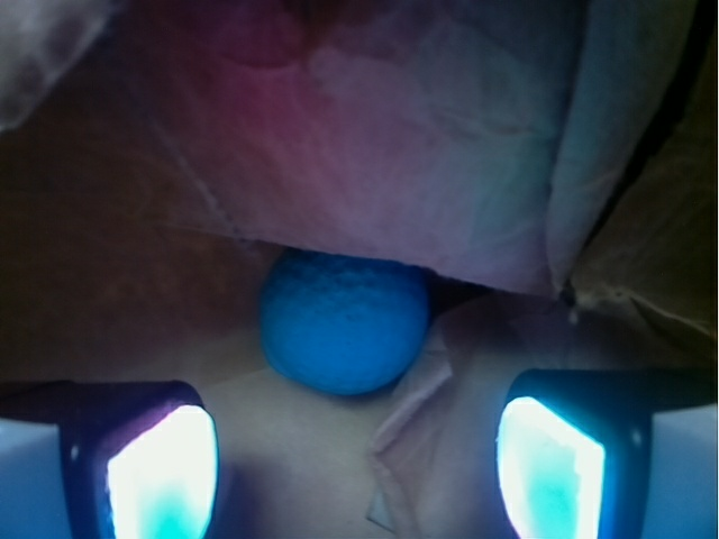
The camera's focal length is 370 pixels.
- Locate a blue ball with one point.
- (345, 321)
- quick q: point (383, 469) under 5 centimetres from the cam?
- No.
